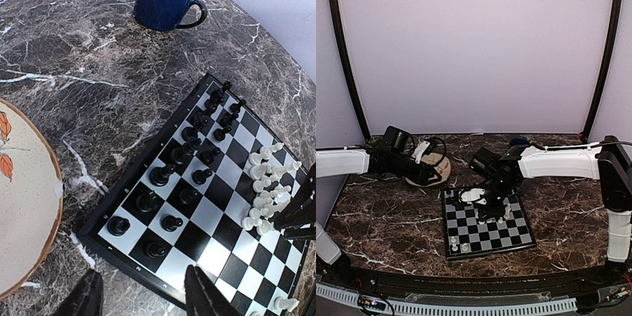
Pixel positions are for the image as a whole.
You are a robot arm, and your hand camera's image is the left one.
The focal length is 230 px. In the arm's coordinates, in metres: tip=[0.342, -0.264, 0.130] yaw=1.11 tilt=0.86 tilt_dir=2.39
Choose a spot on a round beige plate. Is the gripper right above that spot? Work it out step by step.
Round beige plate: pixel (0, 197)
Where the gripper would land: (107, 264)
Gap right in the picture: about -0.102 m
Gap up in the picture: about 0.052 m
Picture right, in the arm's axes = (cos(yaw), sin(yaw)) = (cos(1.11), sin(1.11)) = (0.445, 0.896)
Picture up, in the arm's axes = (-sin(yaw), cos(yaw)) = (-0.896, 0.445)
Move = gap right * picture right + gap up * picture up = -0.102 * (0.445, 0.896) + 0.052 * (-0.896, 0.445) = (-0.092, -0.068) m
Target = tip + move = (0.342, -0.264) + (-0.092, -0.068) = (0.250, -0.332) m
Distance to move = sqrt((-0.092)^2 + (-0.068)^2) = 0.114 m
Lined up (within 0.02 m)? 0.114 >= 0.02, so no
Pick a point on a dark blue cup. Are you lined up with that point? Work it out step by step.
Dark blue cup: pixel (164, 11)
Where the gripper would land: (107, 264)
Gap right in the picture: about 0.064 m
Gap up in the picture: about 0.333 m
Picture right, in the arm's axes = (cos(yaw), sin(yaw)) = (cos(1.11), sin(1.11)) = (0.445, 0.896)
Picture up, in the arm's axes = (-sin(yaw), cos(yaw)) = (-0.896, 0.445)
Move = gap right * picture right + gap up * picture up = 0.064 * (0.445, 0.896) + 0.333 * (-0.896, 0.445) = (-0.270, 0.206) m
Target = tip + move = (0.342, -0.264) + (-0.270, 0.206) = (0.072, -0.058) m
Distance to move = sqrt((-0.270)^2 + 0.206^2) = 0.340 m
Lined up (within 0.02 m)? 0.340 >= 0.02, so no
